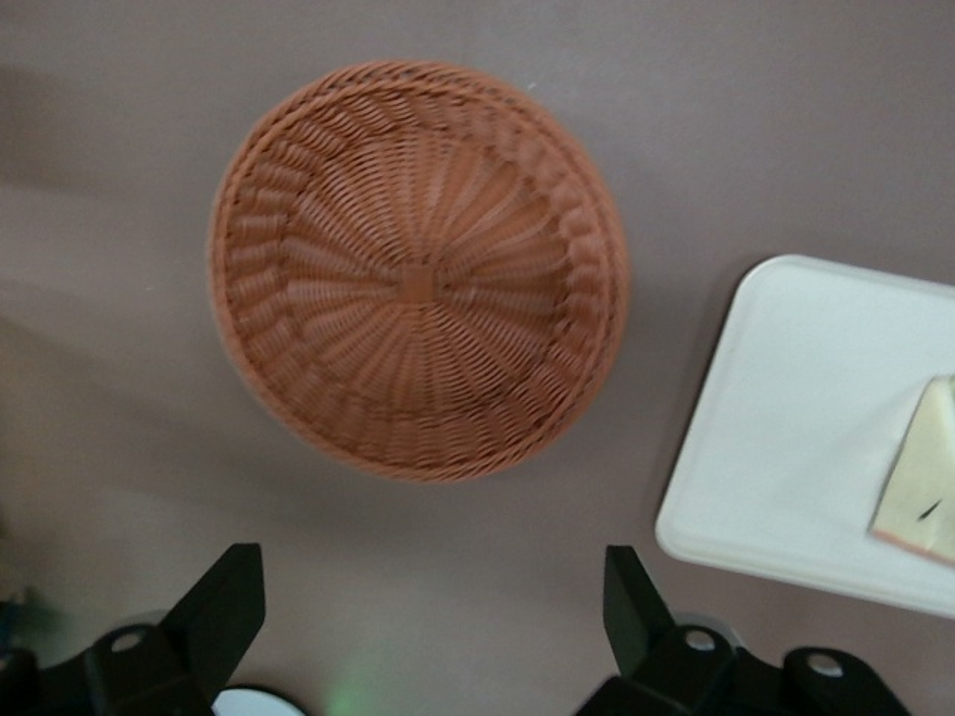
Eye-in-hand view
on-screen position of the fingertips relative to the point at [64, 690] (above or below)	above
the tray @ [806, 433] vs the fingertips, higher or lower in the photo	higher
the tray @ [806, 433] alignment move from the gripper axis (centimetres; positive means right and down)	(27.2, 5.0)
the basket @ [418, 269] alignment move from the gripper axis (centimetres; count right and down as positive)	(-3.4, -7.8)
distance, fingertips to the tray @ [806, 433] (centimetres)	40.0
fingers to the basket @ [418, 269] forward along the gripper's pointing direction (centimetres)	28.9
